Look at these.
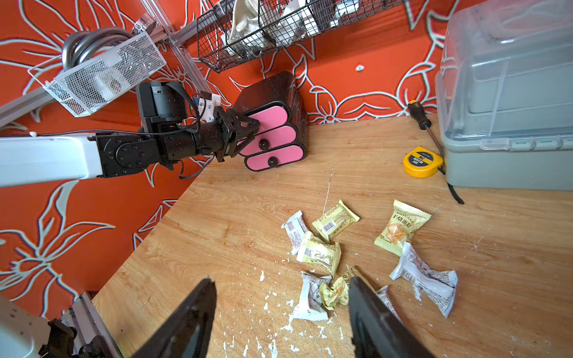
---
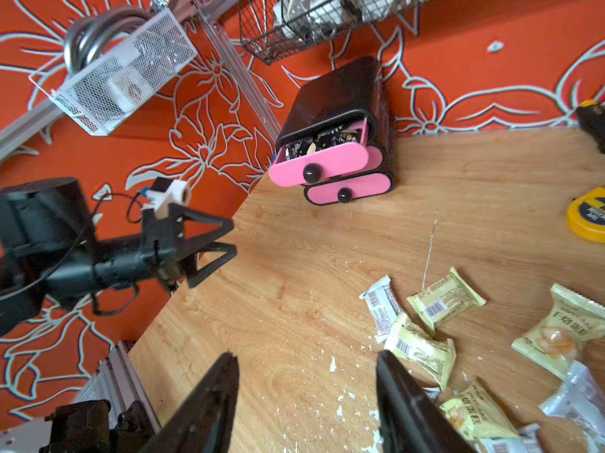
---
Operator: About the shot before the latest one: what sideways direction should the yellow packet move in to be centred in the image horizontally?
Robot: left
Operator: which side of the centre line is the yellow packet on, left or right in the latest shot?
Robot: right
